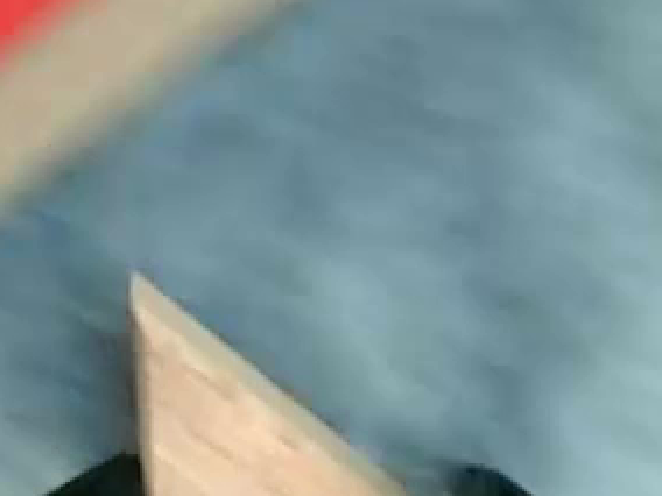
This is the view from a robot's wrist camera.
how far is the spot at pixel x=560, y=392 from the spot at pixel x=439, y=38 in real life Close to 0.044 metres.
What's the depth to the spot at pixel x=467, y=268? Roughly 0.119 metres from the viewpoint.
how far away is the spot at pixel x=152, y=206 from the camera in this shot 0.112 metres, roughly.
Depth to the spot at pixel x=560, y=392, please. Somewhere near 0.126 metres.
